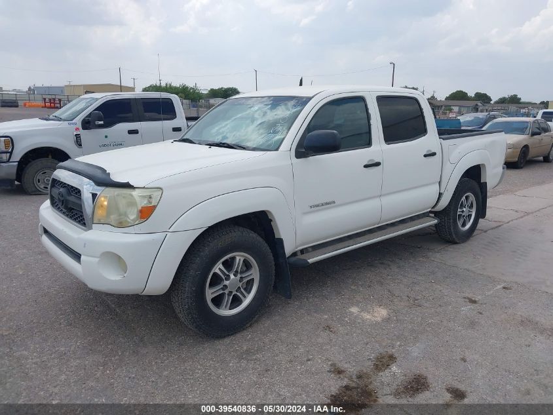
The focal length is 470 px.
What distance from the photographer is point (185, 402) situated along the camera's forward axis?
2.82 metres

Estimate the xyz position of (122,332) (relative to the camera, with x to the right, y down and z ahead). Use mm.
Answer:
(-1196, 970, 3636)

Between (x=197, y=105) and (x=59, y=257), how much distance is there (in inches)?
1429

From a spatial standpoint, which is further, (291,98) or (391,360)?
(291,98)

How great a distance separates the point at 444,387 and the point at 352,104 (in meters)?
2.62

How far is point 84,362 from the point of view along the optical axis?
3228mm

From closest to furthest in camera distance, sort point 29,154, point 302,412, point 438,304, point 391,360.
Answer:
point 302,412 → point 391,360 → point 438,304 → point 29,154

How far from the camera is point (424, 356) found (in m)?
3.34

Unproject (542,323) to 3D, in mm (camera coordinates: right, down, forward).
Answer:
(2196, 956, 3871)

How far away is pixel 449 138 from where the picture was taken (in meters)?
5.43

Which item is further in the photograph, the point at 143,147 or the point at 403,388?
the point at 143,147

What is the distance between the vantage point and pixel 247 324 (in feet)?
12.1

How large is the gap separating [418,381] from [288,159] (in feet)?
6.16

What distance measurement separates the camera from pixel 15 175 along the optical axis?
8.50m

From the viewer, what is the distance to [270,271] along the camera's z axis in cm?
373

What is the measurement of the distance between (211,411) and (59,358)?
1243 millimetres

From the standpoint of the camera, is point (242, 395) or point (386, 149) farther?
point (386, 149)

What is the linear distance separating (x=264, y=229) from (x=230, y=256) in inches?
19.6

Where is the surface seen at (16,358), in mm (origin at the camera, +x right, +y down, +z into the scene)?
(-1806, 1050, 3253)

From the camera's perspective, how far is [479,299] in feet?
14.1

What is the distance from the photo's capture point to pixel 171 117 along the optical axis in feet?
32.3

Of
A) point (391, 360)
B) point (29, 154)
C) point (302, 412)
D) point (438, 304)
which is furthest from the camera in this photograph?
point (29, 154)

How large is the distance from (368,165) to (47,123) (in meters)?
6.86
